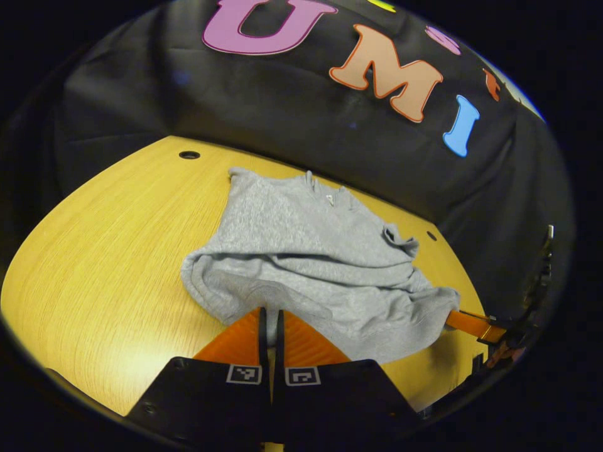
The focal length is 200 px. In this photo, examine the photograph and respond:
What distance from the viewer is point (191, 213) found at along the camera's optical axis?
26.6 centimetres

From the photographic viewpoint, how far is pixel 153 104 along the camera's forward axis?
1.139ft

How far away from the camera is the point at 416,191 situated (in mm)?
641

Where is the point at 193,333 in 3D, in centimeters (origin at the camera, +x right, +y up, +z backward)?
(-9.9, -11.6, -14.4)

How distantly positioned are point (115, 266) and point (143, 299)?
0.198 feet

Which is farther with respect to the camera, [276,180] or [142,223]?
[276,180]

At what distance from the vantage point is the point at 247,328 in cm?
11.0

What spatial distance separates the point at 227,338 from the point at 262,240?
155 mm

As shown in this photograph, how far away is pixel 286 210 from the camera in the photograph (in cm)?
27.8

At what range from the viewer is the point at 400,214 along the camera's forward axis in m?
0.637

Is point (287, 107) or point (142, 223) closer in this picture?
point (142, 223)

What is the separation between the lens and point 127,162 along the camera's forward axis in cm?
29.5

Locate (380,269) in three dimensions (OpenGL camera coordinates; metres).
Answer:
(0.132, -0.078, -0.305)

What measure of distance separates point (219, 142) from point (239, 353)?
1.887ft

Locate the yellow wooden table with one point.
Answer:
(99, 251)

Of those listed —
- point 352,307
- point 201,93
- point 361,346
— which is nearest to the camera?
point 361,346

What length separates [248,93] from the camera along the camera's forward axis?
1.292 feet

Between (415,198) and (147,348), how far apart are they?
2.708 ft

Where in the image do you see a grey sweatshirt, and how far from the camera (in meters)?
[306, 251], 0.247 meters
